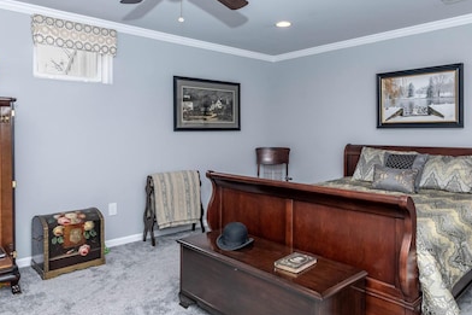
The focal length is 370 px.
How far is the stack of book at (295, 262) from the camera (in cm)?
217.8
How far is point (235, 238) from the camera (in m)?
2.526
